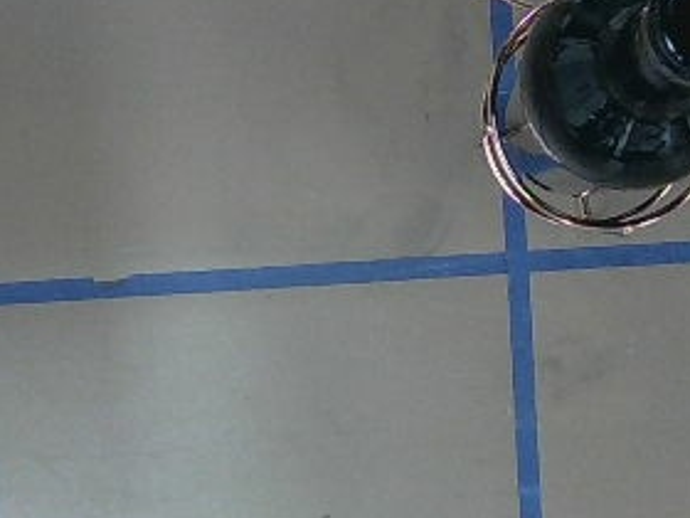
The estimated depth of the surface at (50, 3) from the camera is 52.4 cm.
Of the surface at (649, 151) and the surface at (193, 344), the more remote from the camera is the surface at (193, 344).
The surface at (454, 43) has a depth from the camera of 50.9 cm.
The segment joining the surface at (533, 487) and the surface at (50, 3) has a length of 30.6 cm.
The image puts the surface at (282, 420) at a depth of 52.2 cm.
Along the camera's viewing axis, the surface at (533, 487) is 51.3 cm out.
